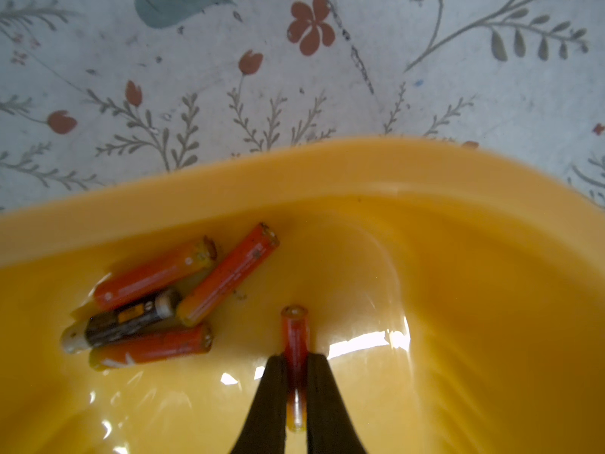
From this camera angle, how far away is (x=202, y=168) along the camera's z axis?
0.09 metres

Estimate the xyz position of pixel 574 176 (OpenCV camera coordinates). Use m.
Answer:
(0.099, -0.017, 0.092)

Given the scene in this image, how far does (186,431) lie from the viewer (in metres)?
0.11

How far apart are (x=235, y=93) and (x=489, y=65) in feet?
0.29

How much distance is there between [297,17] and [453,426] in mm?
155

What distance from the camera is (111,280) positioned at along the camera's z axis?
3.57 inches

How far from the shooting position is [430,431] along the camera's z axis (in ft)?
0.34

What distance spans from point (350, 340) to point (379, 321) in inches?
0.52

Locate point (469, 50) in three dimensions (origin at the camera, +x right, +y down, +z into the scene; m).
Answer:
(0.057, -0.056, 0.086)

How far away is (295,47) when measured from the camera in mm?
86

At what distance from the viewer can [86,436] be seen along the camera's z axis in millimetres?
100

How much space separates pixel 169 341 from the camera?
0.09 metres

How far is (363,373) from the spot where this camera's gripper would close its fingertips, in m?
0.03

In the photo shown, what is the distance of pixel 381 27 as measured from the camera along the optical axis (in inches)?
3.35

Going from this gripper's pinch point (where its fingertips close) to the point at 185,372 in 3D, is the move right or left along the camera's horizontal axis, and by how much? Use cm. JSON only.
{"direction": "left", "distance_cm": 4.7}

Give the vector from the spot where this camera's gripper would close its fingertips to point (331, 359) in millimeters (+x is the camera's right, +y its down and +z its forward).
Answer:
(11, -1, 4)

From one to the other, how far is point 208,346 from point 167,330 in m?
0.02

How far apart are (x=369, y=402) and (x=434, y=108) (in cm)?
10.8

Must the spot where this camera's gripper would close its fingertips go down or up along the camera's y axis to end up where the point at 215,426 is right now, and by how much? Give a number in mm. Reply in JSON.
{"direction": "down", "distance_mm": 28}

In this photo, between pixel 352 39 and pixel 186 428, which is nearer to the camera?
pixel 352 39

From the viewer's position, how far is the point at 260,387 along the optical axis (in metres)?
0.07

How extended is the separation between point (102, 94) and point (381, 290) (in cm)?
12.0

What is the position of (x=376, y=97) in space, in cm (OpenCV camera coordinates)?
(2.6, -4.3, 8.9)
